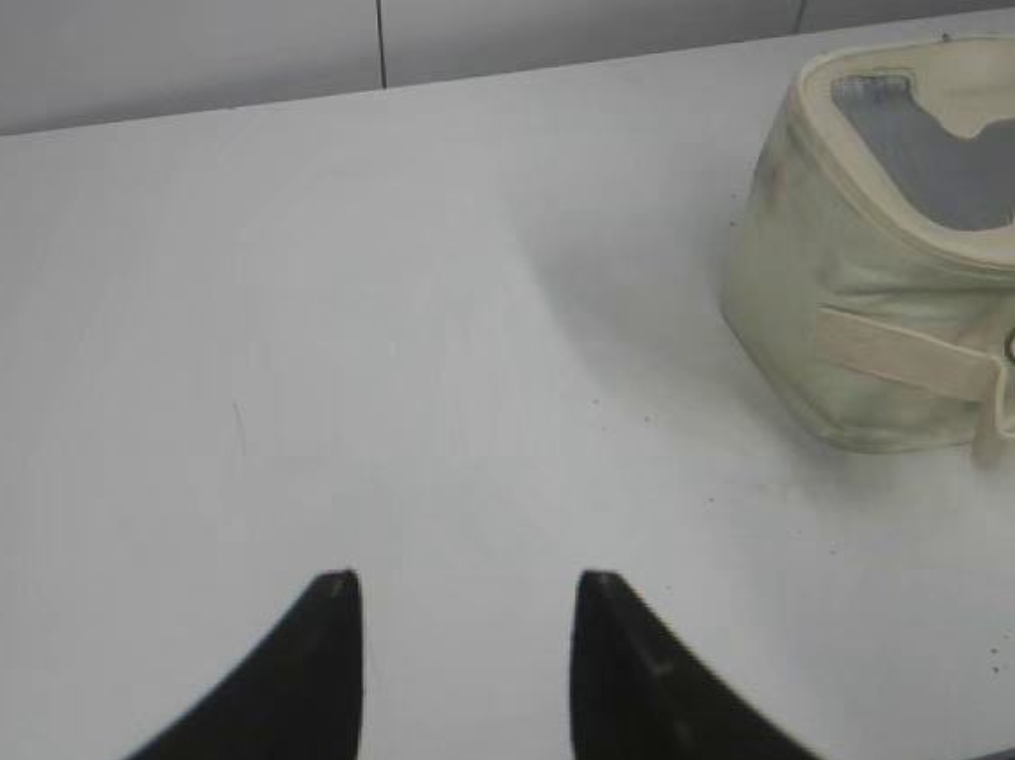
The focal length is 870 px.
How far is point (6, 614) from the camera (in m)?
0.385
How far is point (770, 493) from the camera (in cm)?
41.6
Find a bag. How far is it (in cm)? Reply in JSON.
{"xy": [873, 250], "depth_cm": 35.2}
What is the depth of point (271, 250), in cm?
55.3
